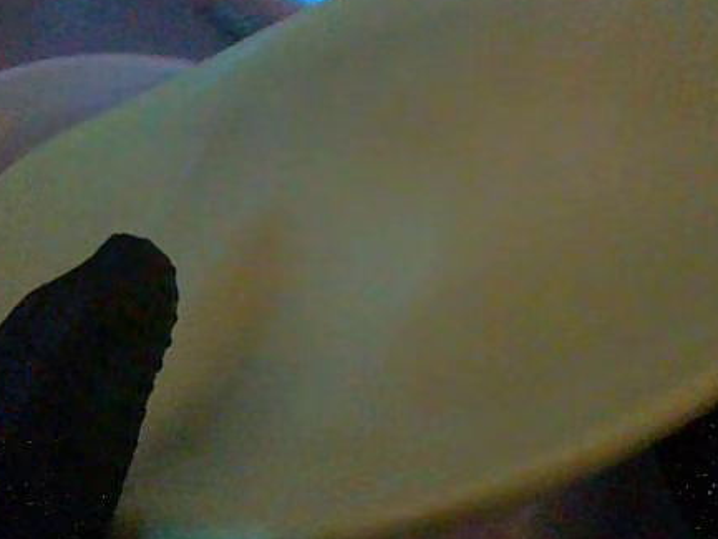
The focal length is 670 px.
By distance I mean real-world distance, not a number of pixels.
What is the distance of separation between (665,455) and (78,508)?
6.2 centimetres

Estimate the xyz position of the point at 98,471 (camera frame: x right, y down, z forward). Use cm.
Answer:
(-2.8, 2.2, 7.3)

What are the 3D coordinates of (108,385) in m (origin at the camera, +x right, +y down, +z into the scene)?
(-0.029, 0.013, 0.076)

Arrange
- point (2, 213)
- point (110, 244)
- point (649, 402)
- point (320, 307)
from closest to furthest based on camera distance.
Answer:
point (649, 402) < point (110, 244) < point (320, 307) < point (2, 213)

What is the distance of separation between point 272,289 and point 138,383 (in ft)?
0.120

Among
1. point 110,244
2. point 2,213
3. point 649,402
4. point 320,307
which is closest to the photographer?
point 649,402

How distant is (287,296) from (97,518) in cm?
5.0

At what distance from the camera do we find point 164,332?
90 mm

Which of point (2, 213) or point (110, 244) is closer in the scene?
point (110, 244)

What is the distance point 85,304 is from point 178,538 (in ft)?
0.102

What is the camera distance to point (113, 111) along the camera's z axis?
17.4 cm

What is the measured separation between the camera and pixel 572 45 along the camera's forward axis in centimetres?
11.7

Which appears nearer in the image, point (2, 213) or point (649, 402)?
point (649, 402)

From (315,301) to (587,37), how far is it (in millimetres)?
67

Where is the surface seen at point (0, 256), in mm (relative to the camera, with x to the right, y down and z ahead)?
(-79, -3, 145)

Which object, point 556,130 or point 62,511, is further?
point 556,130

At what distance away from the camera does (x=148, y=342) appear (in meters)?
0.086

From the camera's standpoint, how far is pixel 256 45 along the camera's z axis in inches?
7.07

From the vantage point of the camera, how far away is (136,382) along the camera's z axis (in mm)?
83

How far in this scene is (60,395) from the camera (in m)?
0.068

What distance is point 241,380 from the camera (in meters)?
0.102

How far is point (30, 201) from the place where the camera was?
0.155 meters
